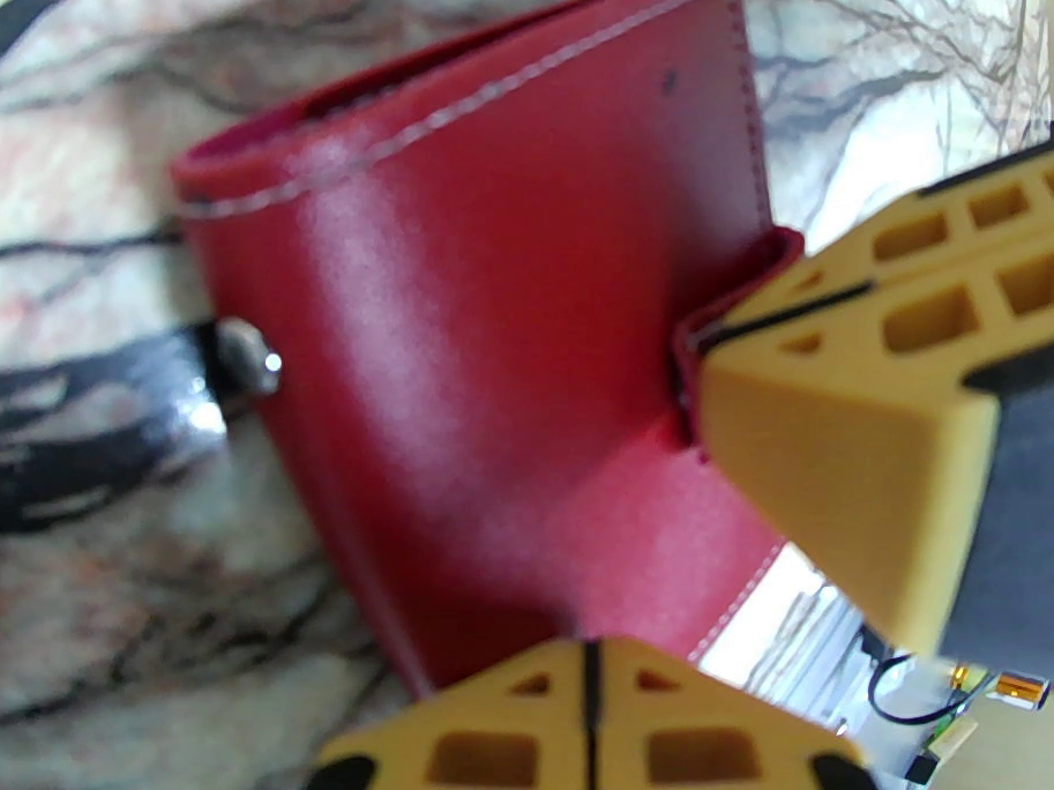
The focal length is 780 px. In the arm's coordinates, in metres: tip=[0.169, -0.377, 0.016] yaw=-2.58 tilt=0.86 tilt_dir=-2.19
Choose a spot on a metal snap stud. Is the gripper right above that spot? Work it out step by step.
Metal snap stud: at (252, 359)
Going straight down, the gripper lands at: (494, 611)
Error right in the image ≈ -0.035 m
Error up in the image ≈ 0.046 m
Image right, in the arm's axes = (cos(yaw), sin(yaw)) = (cos(-2.58), sin(-2.58)) = (-0.846, -0.533)
Image up, in the arm's axes = (-sin(yaw), cos(yaw)) = (0.533, -0.846)
Move = error right · image right + error up · image up = -0.035 · (-0.846, -0.533) + 0.046 · (0.533, -0.846) = (0.054, -0.020) m
Target = tip + move = (0.169, -0.377) + (0.054, -0.020) = (0.223, -0.397) m
Length of the move = √(0.054² + (-0.020)²) = 0.058 m
Lined up (within 0.02 m)? 0.058 ≥ 0.02, so no
